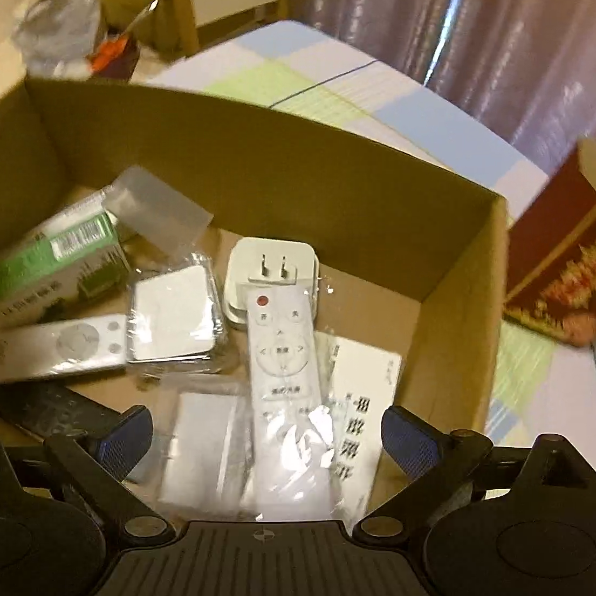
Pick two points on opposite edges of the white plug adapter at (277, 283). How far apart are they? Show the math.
True size ≈ 5.9 cm
Edges: (224, 281), (317, 285)
Size in the image = √((317 - 224)² + (285 - 281)²) = 93 px
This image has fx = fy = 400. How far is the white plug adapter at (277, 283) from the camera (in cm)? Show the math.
Distance from the camera = focal length · true size / size in the image = 400 · 5.9 / 93 = 25.4 cm
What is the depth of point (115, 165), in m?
0.284
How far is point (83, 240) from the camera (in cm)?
23.7
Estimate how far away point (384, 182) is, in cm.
20.5
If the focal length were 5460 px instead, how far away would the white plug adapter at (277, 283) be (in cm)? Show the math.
Distance from the camera = focal length · true size / size in the image = 5460 · 5.9 / 93 = 346.4 cm
